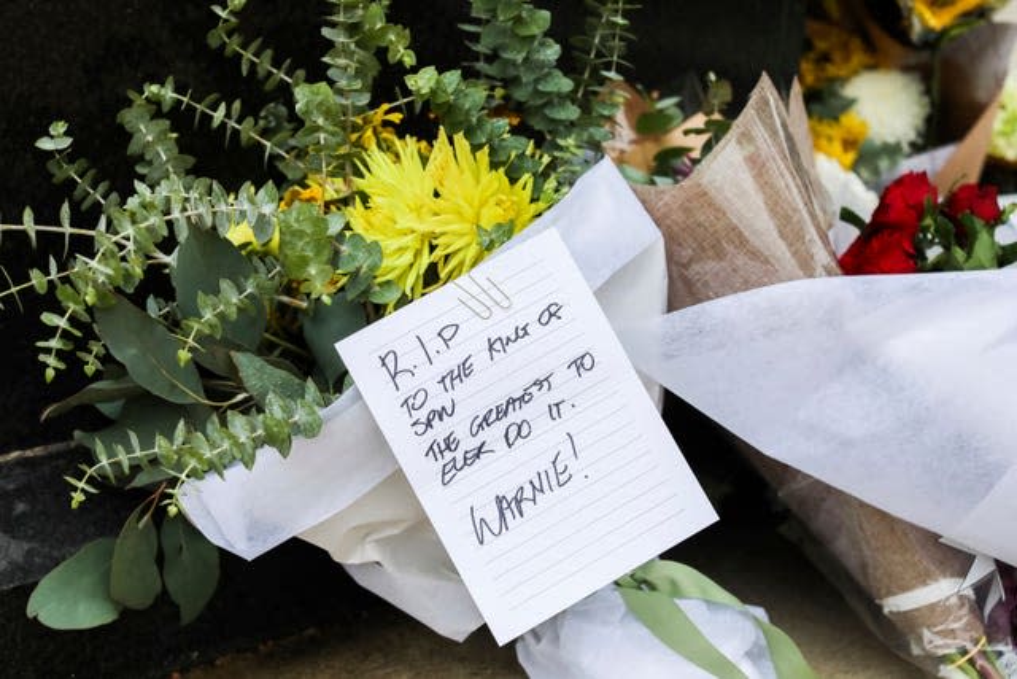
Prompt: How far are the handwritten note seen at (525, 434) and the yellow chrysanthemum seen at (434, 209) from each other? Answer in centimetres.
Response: approx. 10.9 cm

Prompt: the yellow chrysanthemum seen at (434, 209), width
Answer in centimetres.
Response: approx. 8.3 cm

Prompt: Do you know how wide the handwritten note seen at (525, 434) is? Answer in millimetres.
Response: approx. 111 mm

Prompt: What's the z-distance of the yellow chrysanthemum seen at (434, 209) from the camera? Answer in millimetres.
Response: approx. 829 mm

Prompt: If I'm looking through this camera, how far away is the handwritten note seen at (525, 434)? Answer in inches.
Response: approx. 32.7 in

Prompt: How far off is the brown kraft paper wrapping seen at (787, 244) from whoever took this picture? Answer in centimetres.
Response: approx. 86.6 cm

